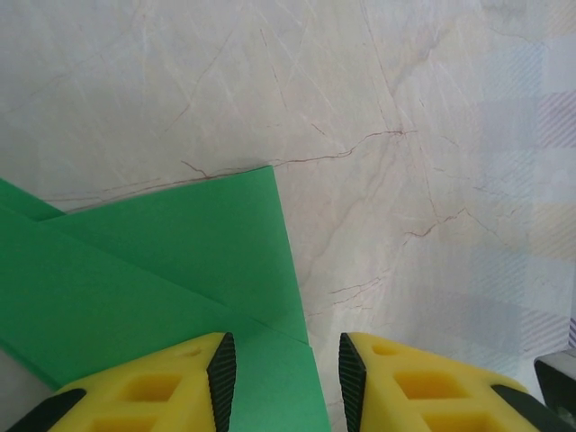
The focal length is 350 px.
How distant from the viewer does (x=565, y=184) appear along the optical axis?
1.305ft

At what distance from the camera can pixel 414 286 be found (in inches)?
6.65

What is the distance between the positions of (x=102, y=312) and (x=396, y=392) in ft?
0.200

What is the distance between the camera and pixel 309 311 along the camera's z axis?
120mm

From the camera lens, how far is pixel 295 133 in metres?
0.110

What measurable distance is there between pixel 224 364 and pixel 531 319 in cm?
36.0

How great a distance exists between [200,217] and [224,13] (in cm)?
5.3

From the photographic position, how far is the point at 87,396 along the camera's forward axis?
61mm

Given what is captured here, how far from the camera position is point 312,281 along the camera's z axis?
0.393 ft

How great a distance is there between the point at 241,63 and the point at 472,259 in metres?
0.191

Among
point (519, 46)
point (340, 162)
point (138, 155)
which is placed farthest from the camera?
point (519, 46)

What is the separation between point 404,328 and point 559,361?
0.190 ft

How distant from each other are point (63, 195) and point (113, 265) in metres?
0.018

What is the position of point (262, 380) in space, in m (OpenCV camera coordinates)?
(-0.006, 0.049, 0.105)

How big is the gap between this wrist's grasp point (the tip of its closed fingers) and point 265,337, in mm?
14

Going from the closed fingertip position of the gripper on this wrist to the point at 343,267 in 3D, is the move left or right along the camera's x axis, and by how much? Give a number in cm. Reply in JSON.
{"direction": "right", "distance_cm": 2.2}

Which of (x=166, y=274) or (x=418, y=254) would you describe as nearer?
(x=166, y=274)

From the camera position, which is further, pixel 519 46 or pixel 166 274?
pixel 519 46

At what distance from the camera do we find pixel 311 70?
0.113 metres

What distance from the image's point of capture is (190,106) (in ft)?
0.281

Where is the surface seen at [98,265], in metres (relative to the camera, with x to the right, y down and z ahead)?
(-0.039, 0.010, 0.074)

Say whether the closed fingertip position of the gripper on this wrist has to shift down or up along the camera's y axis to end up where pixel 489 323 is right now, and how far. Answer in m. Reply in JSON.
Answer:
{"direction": "down", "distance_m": 0.040}

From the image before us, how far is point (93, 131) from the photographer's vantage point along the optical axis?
0.235 ft

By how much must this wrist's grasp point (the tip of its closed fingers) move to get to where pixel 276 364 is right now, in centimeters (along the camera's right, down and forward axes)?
(-0.3, 1.0, 1.6)

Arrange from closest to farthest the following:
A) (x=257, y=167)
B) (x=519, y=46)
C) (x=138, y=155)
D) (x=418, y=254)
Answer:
1. (x=138, y=155)
2. (x=257, y=167)
3. (x=418, y=254)
4. (x=519, y=46)

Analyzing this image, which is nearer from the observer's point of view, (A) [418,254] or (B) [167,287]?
(B) [167,287]

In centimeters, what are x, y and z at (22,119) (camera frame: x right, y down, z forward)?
(-4.7, -1.8, 6.4)
